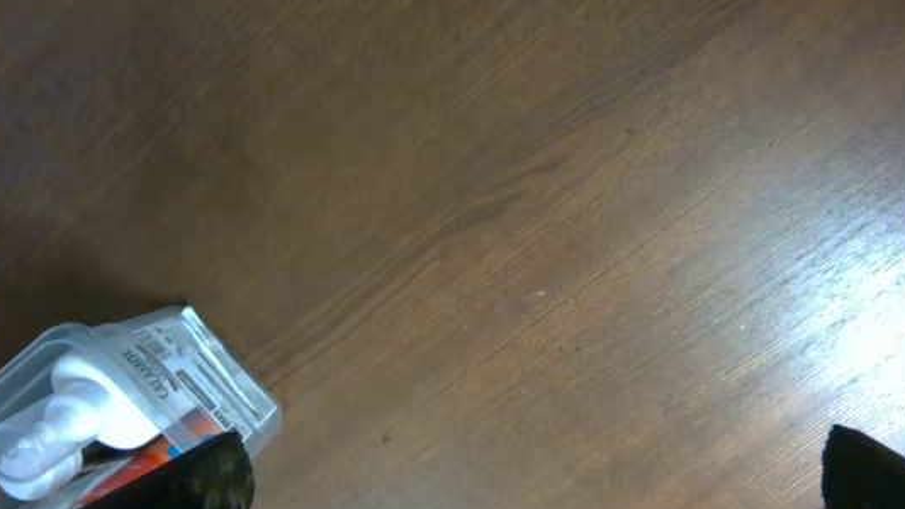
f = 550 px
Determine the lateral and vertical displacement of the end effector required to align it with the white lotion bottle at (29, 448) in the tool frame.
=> 23.5 cm left / 11.9 cm down
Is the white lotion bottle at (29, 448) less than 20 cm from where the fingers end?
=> nope
